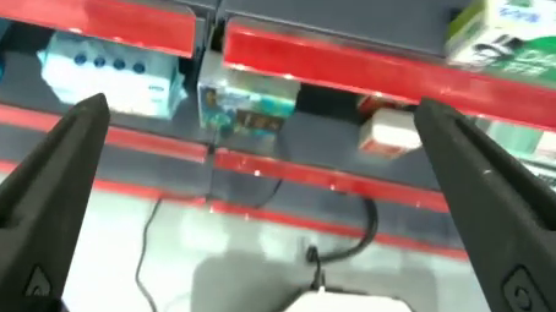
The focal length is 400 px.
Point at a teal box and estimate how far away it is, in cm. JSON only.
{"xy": [247, 100], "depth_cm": 54.2}
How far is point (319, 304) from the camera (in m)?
0.909
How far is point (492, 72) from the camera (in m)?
0.310
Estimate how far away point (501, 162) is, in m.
0.097
